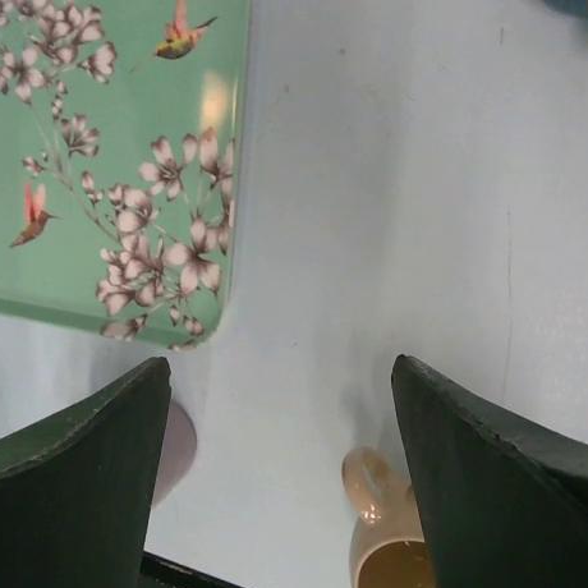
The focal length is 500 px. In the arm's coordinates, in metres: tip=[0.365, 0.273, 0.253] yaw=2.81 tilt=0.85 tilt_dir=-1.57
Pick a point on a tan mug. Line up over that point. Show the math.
Tan mug: at (390, 569)
Going straight down, the gripper lands at: (398, 302)
Gap right in the image ≈ 0.004 m
Gap up in the image ≈ -0.184 m
Image right, in the arm's axes = (cos(yaw), sin(yaw)) = (cos(2.81), sin(2.81)) = (-0.946, 0.326)
Image up, in the arm's axes = (-sin(yaw), cos(yaw)) = (-0.326, -0.946)
Move = gap right · image right + gap up · image up = 0.004 · (-0.946, 0.326) + (-0.184) · (-0.326, -0.946) = (0.056, 0.175) m
Target = tip + move = (0.365, 0.273) + (0.056, 0.175) = (0.421, 0.448) m
Distance to move = √(0.056² + 0.175²) = 0.184 m
Lined up before moving (within 0.02 m)? 0.184 ≥ 0.02, so no
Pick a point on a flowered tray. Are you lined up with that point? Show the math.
Flowered tray: at (53, 137)
Going straight down, the gripper lands at: (398, 302)
Gap right in the image ≈ -0.299 m
Gap up in the image ≈ 0.143 m
Image right, in the arm's axes = (cos(yaw), sin(yaw)) = (cos(2.81), sin(2.81)) = (-0.946, 0.326)
Image up, in the arm's axes = (-sin(yaw), cos(yaw)) = (-0.326, -0.946)
Move = gap right · image right + gap up · image up = -0.299 · (-0.946, 0.326) + 0.143 · (-0.326, -0.946) = (0.236, -0.233) m
Target = tip + move = (0.365, 0.273) + (0.236, -0.233) = (0.601, 0.040) m
Distance to move = √(0.236² + (-0.233)²) = 0.332 m
Lined up (within 0.02 m)? 0.332 ≥ 0.02, so no
